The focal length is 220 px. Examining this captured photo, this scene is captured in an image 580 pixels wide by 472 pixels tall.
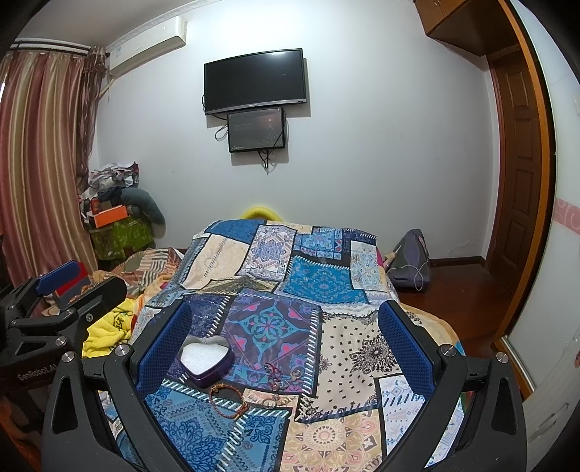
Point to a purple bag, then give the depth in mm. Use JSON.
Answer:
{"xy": [411, 261], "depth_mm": 1378}

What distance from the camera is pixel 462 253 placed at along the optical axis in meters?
1.59

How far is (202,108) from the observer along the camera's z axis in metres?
1.43

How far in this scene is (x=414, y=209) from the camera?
4.987 ft

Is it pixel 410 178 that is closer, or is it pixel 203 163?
pixel 410 178

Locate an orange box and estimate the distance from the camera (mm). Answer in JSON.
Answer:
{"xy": [108, 217], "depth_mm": 1293}

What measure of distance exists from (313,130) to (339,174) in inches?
14.21

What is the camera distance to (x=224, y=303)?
0.48m

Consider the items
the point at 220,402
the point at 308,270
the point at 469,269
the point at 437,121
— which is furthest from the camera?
the point at 469,269

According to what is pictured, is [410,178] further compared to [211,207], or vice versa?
[211,207]

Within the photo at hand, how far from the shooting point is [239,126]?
1.39 meters

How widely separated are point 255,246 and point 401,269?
3.500 ft

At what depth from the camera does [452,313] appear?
1105 millimetres

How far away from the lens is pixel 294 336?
403 mm

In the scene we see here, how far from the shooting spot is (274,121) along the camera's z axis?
53.20 inches

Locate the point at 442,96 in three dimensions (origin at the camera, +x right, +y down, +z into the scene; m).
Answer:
(1.261, -1.135, 1.145)

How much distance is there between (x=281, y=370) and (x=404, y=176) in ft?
5.20

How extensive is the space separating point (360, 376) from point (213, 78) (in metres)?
1.80

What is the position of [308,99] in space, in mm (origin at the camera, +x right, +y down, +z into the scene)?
(180, -978, 1336)
